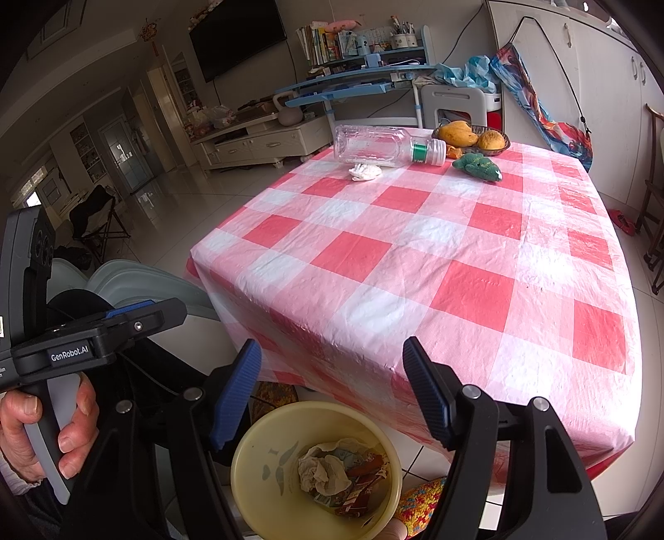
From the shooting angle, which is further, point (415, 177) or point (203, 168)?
point (203, 168)

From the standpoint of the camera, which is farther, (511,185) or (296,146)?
(296,146)

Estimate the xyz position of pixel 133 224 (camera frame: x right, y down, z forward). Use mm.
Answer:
(-2224, -614, 2185)

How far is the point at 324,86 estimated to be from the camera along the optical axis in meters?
1.017

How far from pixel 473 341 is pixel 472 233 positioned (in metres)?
0.115

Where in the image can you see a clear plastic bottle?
(382, 145)

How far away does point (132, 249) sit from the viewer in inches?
66.34

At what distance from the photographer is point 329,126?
59.64 inches

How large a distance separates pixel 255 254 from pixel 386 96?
1525 millimetres

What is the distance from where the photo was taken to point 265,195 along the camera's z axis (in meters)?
0.365

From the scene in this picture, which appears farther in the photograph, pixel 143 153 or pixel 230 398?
pixel 143 153

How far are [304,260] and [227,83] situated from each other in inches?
103.63

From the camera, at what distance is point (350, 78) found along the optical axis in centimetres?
93.3

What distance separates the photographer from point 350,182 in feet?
1.098

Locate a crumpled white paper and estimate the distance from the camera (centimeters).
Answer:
[322, 469], 37.9 centimeters

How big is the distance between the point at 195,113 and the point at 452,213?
3034 mm

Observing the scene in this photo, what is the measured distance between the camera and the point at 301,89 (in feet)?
3.631

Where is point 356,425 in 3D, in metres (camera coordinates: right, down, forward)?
(0.033, 0.197, 0.305)

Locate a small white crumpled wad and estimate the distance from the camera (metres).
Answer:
(365, 171), 0.325 metres

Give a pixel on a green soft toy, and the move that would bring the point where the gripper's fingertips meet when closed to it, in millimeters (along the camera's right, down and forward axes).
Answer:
(477, 165), offset (183, -180, 135)

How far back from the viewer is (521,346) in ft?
0.408
